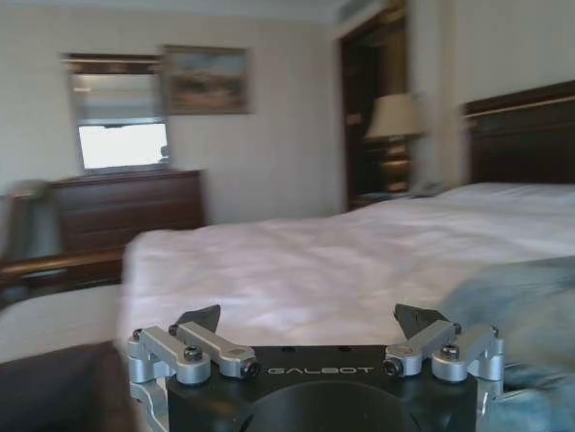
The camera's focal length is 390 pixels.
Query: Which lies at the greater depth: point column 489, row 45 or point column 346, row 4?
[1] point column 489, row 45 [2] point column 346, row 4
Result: 2
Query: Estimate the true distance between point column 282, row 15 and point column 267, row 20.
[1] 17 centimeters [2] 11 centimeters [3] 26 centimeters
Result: 1
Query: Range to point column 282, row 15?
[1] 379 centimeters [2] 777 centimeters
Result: 1
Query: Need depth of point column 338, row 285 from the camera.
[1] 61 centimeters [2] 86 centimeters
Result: 2
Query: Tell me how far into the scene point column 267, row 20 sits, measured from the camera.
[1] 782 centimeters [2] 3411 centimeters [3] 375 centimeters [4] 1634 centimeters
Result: 3
